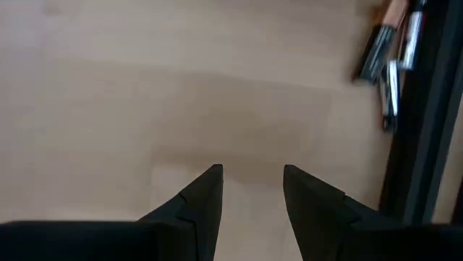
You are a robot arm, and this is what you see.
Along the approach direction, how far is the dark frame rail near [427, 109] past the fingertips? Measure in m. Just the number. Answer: 0.036
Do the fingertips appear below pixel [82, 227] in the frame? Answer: no
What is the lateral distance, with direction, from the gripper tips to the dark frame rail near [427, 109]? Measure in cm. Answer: 10.2 to the right
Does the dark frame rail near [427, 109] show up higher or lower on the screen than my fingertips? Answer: higher
